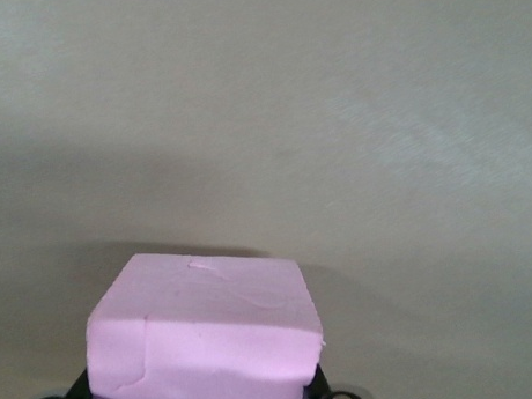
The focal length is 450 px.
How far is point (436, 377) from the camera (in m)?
0.20
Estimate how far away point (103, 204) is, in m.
0.20
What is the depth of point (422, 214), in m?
0.20
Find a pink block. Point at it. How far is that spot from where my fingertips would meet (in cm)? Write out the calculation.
Where the fingertips would meet: at (206, 355), depth ≈ 16.4 cm
Pink block: at (204, 344), depth ≈ 11.5 cm
Ahead = object depth - fingertip depth = 11.5 - 16.4 = -4.9 cm
Right of the fingertips ≈ 0.3 cm
Down from the fingertips ≈ -2.1 cm
Distance = √(ahead² + right² + down²) = √((-4.9)² + 0.3² + (-2.1)²) = 5.3 cm
